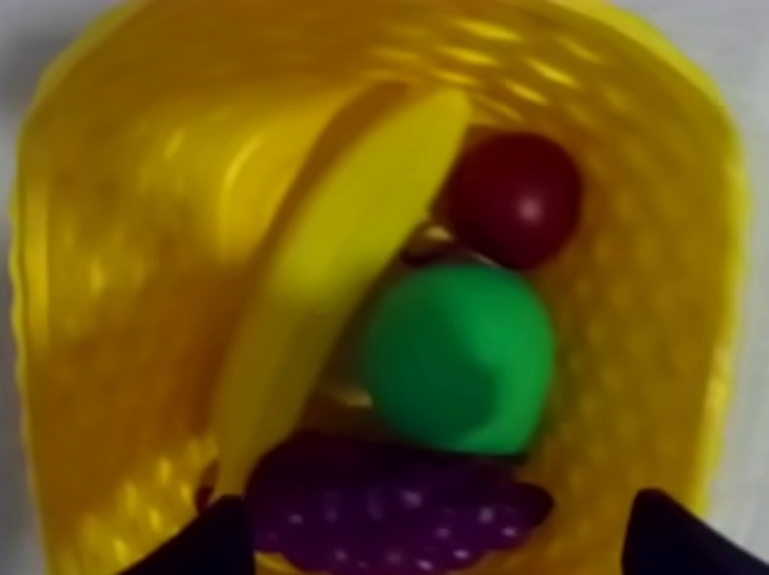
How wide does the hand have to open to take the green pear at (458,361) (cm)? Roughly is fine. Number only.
7
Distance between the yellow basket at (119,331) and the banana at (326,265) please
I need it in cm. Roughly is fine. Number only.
7
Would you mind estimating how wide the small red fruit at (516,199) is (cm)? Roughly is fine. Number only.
5
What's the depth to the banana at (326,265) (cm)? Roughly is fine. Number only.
22
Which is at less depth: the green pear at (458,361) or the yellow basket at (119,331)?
yellow basket
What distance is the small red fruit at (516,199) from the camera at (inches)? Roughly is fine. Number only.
8
